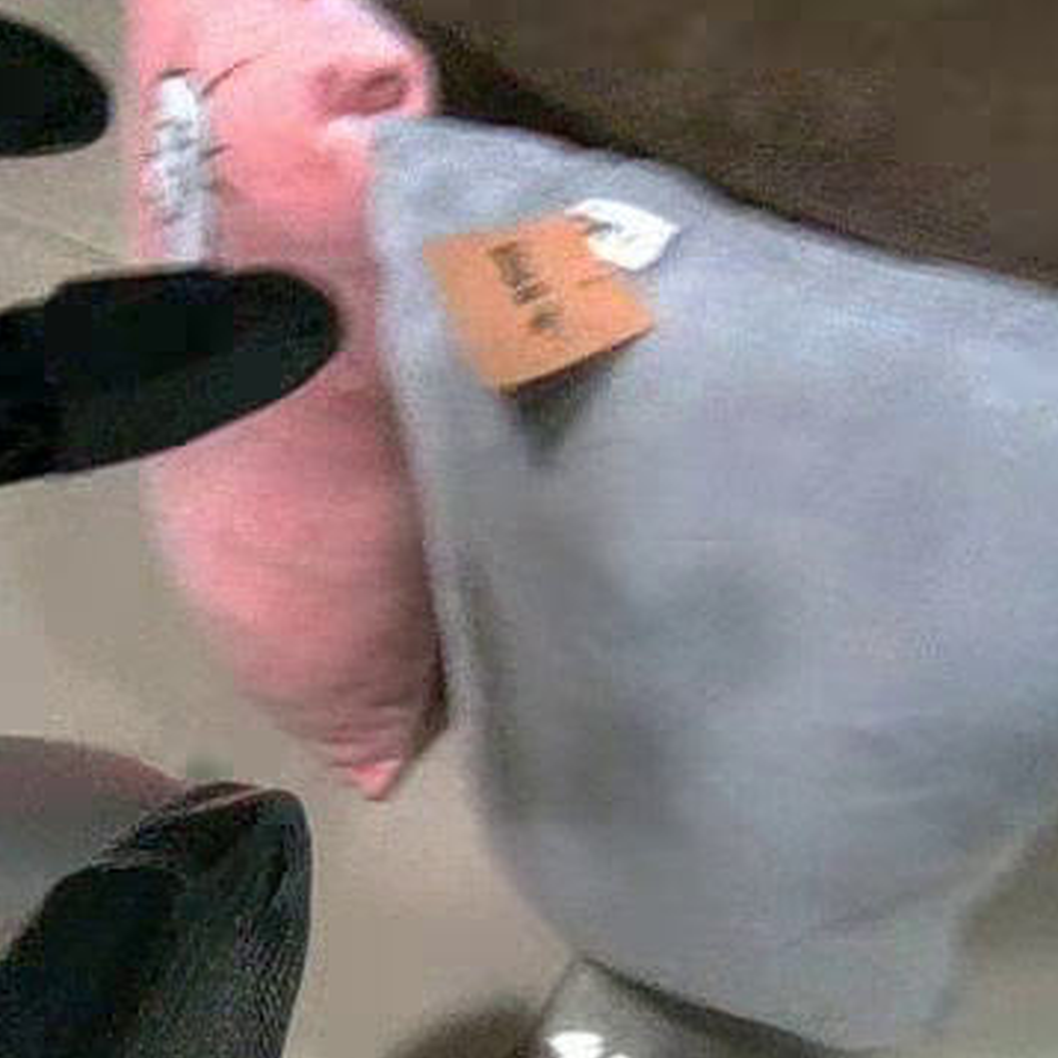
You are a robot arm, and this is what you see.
Please compute the straight-line distance between the orange-brown cardboard tag located at <536, 305> and the grey pillow located at <811, 586>. Round it.
=> approximately 0.10 m
Tell me how far into the scene the orange-brown cardboard tag located at <536, 305> sits, measured from the camera. Round it.
=> approximately 0.30 m
will need to grip the orange-brown cardboard tag located at <536, 305>, how wide is it
Round it.
=> approximately 0.04 m
Would you say the pink pillow located at <261, 75> or the grey pillow located at <811, 586> is farther from the camera?
=> the pink pillow
